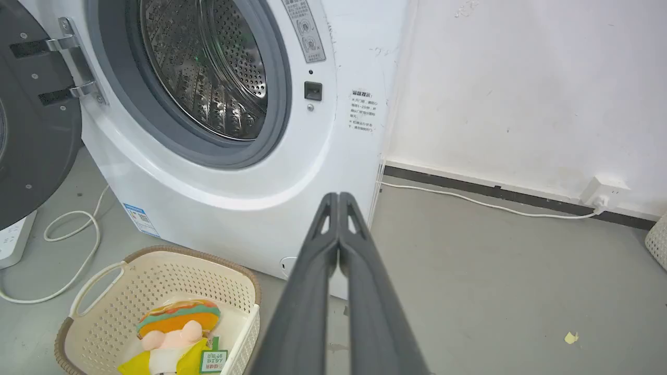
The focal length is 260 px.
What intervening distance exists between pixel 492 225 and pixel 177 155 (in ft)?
2.88

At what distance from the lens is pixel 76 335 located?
15.93 inches

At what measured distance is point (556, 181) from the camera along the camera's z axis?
794 millimetres

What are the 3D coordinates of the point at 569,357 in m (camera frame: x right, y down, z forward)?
(0.511, 0.370, 0.516)

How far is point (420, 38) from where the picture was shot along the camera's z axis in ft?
2.26

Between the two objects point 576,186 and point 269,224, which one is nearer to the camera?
point 269,224

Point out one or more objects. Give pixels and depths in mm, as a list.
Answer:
- basket [172,276]: 561 mm

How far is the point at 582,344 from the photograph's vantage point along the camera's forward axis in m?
0.53

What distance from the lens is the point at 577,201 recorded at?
0.80m

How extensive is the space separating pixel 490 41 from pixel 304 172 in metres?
0.62

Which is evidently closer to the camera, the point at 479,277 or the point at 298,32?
the point at 298,32

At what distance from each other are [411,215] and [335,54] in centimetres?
65.6

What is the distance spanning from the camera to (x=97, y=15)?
34.9cm

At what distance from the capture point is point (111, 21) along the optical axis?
0.38 m

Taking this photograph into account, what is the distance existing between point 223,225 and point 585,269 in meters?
0.95

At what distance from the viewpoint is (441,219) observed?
2.678 ft

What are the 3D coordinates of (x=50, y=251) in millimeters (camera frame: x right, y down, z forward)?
(-791, 187, 681)

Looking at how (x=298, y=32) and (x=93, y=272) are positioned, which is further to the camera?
(x=93, y=272)
